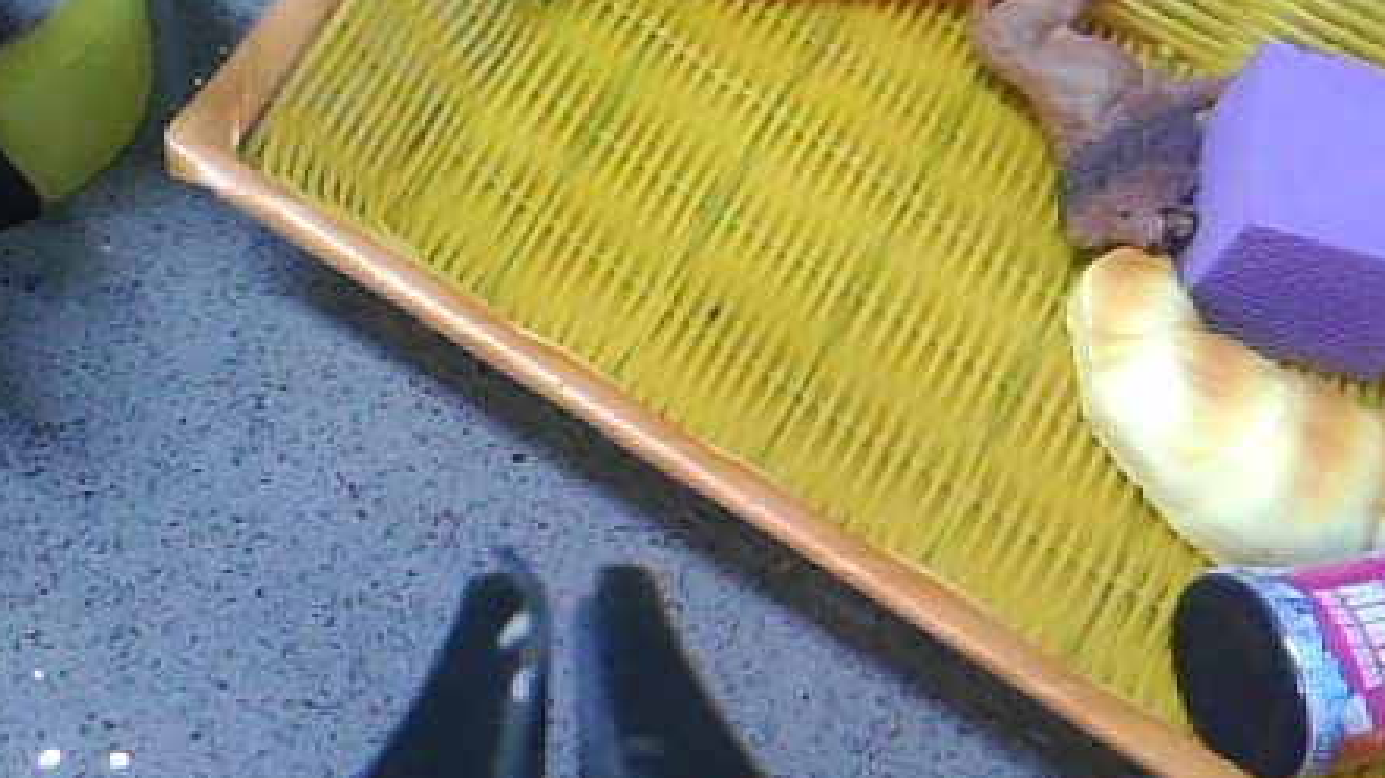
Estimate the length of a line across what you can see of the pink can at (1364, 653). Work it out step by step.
Real size ≈ 4.2 cm
Opposite edges: (1351, 561), (1380, 757)
Size in the image = √((1380 - 1351)² + (757 - 561)²) = 198 px
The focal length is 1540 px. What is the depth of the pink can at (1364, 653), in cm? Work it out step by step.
Depth = focal length · real size / size in the image = 1540 · 4.2 / 198 = 32.7 cm
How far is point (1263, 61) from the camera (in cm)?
41.6
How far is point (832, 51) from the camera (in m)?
0.474
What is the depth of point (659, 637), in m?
0.100
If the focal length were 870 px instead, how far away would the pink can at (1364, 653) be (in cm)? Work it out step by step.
Depth = focal length · real size / size in the image = 870 · 4.2 / 198 = 18.5 cm
